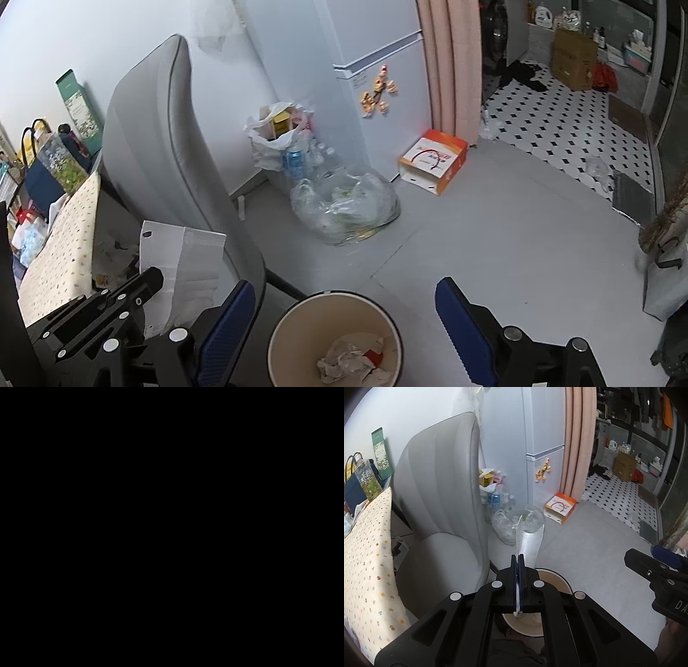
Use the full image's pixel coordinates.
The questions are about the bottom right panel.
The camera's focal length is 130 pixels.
1. How far does the white paper wrapper seen at (529, 542) lie from the point of view of this shot in centimetres?
13.1 centimetres
2. Could you figure out which of the spot at pixel (451, 427) and the spot at pixel (437, 530) is farther away?
the spot at pixel (437, 530)
3. I need the actual distance from the white paper wrapper seen at (529, 542) to the spot at pixel (561, 580), not the on-screen one. Give it in centimetres.
35.5 centimetres
4. i need the depth for the spot at pixel (603, 590)
Give it in centimetres.
68.7 centimetres
5. Tell me the distance between the camera and the spot at pixel (561, 580). Give it in centimetres.
40.7 centimetres
6. How much more depth does the spot at pixel (569, 471) have than the spot at pixel (604, 552) in centimetres?
15.0 centimetres
7. Tell me the distance between the spot at pixel (535, 494) and the spot at pixel (569, 471). Give it in centimetres.
42.4 centimetres
